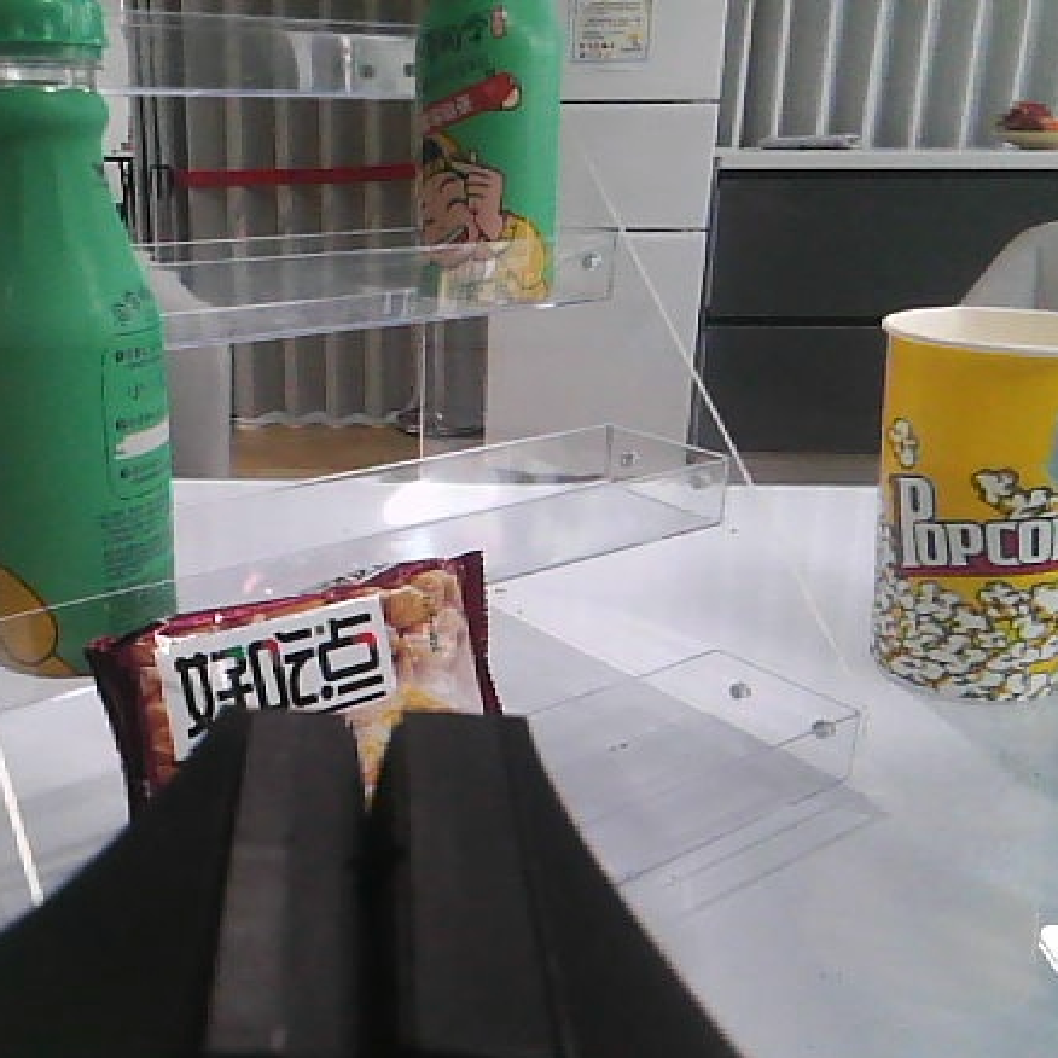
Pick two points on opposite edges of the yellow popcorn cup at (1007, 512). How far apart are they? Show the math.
Real size: about 19.2 cm
Opposite edges: (999, 700), (1016, 309)
Size in the image = sqrt((1016 - 999)^2 + (700 - 309)^2) = 391 px
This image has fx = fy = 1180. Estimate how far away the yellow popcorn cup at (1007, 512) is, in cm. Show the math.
Distance from the camera = focal length * real size / size in the image = 1180 * 19.2 / 391 = 57.9 cm
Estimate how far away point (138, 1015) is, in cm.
7.0
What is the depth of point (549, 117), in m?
0.516
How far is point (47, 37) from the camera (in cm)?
32.9
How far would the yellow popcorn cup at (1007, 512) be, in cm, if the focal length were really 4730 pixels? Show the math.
Distance from the camera = focal length * real size / size in the image = 4730 * 19.2 / 391 = 232.3 cm
